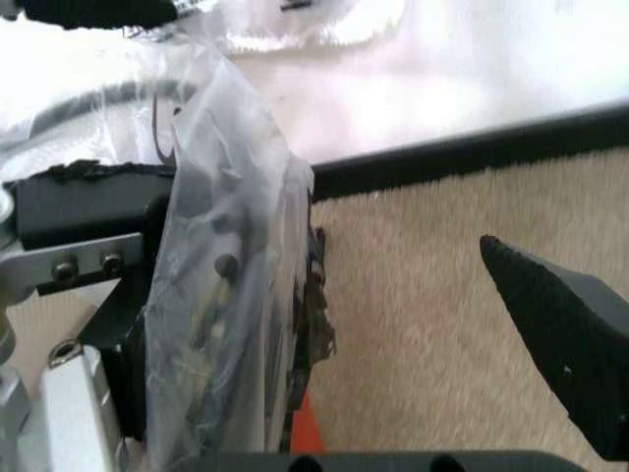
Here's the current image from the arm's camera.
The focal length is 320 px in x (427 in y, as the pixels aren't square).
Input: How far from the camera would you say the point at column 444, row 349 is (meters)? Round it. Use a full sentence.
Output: The camera is separated from the point at column 444, row 349 by 0.34 m.
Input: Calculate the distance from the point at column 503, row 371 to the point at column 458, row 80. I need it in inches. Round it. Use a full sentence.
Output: The point at column 458, row 80 lies at a distance from the point at column 503, row 371 of about 10 in.
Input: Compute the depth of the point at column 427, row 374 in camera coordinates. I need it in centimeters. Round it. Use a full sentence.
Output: The point at column 427, row 374 has a depth from the camera of 33 cm.
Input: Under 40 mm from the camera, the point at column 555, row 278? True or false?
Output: False
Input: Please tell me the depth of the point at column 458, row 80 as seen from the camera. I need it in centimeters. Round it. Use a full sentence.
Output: In camera coordinates, the point at column 458, row 80 has a depth of 37 cm.
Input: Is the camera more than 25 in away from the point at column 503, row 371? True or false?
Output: False
